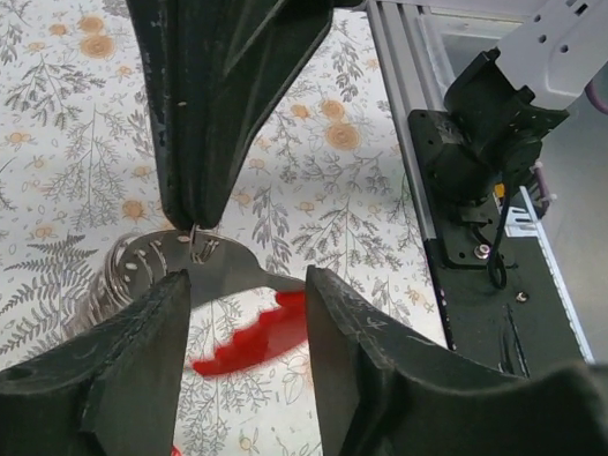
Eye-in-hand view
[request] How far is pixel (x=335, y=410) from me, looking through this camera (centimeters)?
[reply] That's 9.3 cm.
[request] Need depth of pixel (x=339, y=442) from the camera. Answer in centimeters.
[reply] Somewhere near 8.7 cm.
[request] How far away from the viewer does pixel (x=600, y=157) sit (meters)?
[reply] Roughly 0.612 m from the viewpoint.
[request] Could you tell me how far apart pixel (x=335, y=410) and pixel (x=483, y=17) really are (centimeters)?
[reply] Somewhere around 75.9 cm.
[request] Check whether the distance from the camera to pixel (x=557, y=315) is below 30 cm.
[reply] no
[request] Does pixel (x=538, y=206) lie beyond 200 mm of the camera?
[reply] yes
